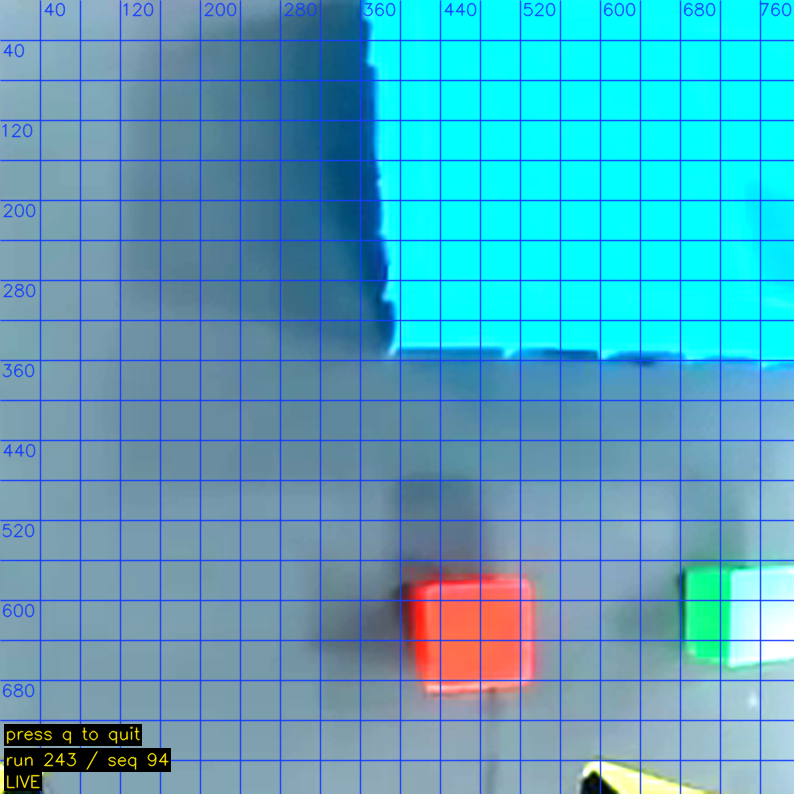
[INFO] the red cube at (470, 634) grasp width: 1.4 inches.
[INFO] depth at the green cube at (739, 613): 7.8 inches.
